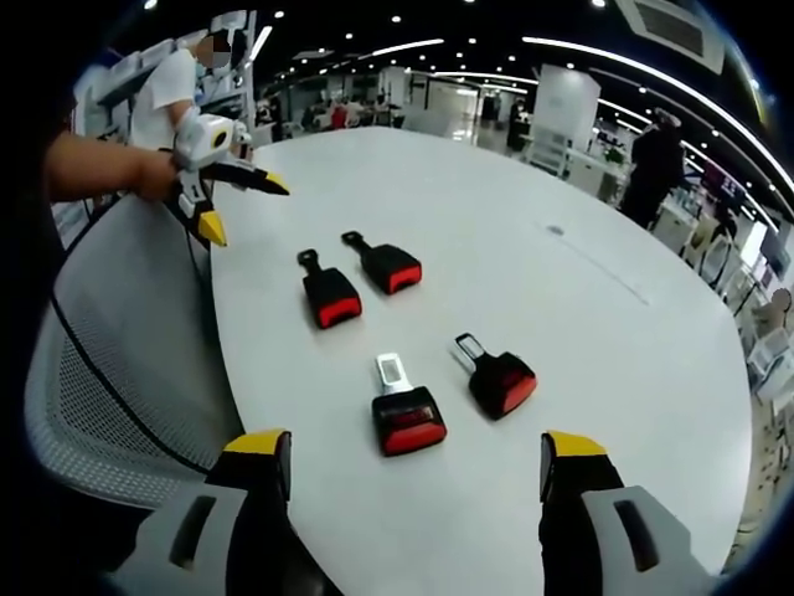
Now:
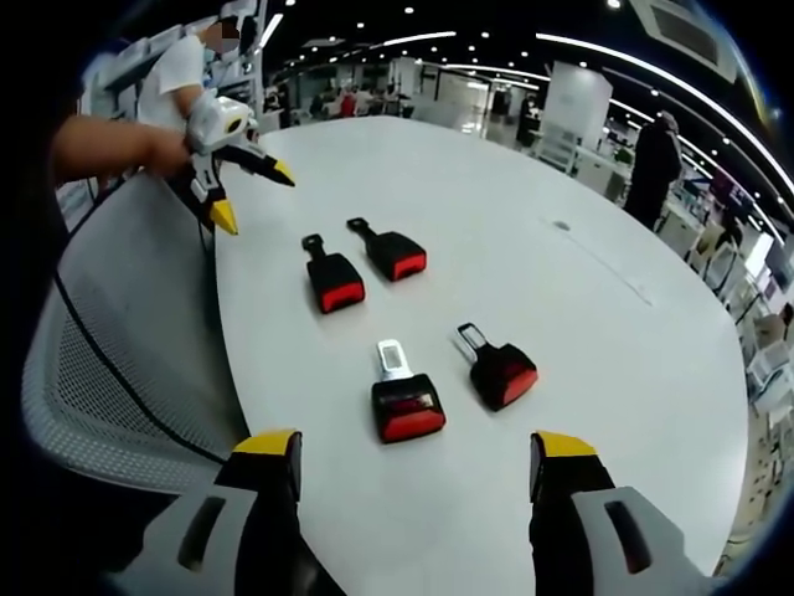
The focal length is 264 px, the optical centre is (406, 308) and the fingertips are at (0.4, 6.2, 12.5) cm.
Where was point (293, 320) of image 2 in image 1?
[290, 337]
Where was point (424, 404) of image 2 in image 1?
[425, 416]
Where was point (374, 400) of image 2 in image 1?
[374, 414]
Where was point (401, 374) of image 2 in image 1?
[401, 387]
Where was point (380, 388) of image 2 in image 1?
[380, 402]
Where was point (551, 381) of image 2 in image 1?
[549, 386]
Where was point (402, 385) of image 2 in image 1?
[402, 398]
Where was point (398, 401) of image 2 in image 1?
[399, 415]
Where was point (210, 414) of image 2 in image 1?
[212, 433]
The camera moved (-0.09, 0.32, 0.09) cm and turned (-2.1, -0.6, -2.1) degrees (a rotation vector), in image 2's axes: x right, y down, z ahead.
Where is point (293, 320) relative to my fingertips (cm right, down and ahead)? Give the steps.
Same point in image 1: (290, 337)
Lens distortion: small
With the camera's turn undone = (290, 337) rotated by (2.1, 0.6, 2.1) degrees = (293, 323)
Parallax in y = 323 − 320 = 3 px, too small to triangulate
Estimated depth ≈ 26.2 cm
Right of the camera ≈ -12.0 cm
Down from the camera ≈ 1.4 cm
Offset = (right, down, depth) − fingertips = (-12.0, 1.4, 26.2) − (0.4, 6.2, 12.5) = (-12.4, -4.8, 13.7) cm
Would closing now pinch that exact spot? no
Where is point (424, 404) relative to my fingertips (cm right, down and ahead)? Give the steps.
Same point in image 1: (425, 416)
Lens distortion: small
With the camera's turn undone = (425, 416) rotated by (2.1, 0.6, 2.1) degrees = (424, 406)
Parallax in y = 406 − 404 = 2 px, too small to triangulate
Estimated depth ≈ 18.9 cm
Right of the camera ≈ 1.4 cm
Down from the camera ≈ 7.2 cm
Offset = (right, down, depth) − fingertips = (1.4, 7.2, 18.9) − (0.4, 6.2, 12.5) = (1.0, 1.0, 6.4) cm
Would closing now pinch that exact spot? no
